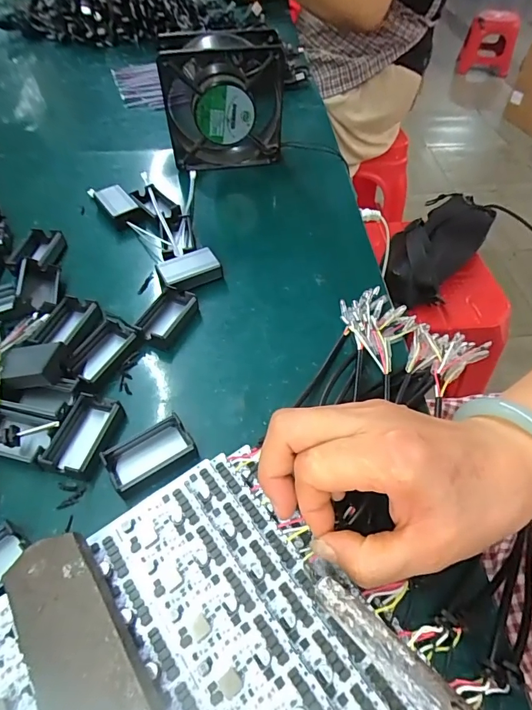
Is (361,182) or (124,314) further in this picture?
(361,182)

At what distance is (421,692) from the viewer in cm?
13.6

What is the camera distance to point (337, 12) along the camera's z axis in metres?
0.830

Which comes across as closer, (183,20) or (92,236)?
(92,236)

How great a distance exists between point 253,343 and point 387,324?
0.106 metres

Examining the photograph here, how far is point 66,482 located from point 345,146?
98.1cm

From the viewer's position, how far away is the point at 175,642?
184 mm

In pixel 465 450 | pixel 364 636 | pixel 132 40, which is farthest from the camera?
pixel 132 40

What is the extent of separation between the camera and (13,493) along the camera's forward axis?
0.834 feet

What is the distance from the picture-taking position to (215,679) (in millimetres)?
176

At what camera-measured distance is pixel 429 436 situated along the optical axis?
0.617ft

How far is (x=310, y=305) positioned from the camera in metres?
0.346

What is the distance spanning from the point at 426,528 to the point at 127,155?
49.3cm

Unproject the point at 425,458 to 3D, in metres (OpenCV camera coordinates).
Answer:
(0.067, 0.044, 0.177)

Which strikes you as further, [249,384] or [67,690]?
[249,384]

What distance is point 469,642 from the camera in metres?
0.201

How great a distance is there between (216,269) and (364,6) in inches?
31.95

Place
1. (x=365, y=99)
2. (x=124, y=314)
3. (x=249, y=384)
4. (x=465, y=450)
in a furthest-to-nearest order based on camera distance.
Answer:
1. (x=365, y=99)
2. (x=124, y=314)
3. (x=249, y=384)
4. (x=465, y=450)

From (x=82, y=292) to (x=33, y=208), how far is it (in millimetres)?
139

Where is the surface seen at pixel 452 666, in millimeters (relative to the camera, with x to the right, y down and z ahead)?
(88, 147, 198)

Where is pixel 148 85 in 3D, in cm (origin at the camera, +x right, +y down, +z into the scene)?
(-16.3, -37.4, 58.4)

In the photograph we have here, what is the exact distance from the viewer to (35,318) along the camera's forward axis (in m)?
0.322

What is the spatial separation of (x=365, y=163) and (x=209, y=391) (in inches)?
37.15
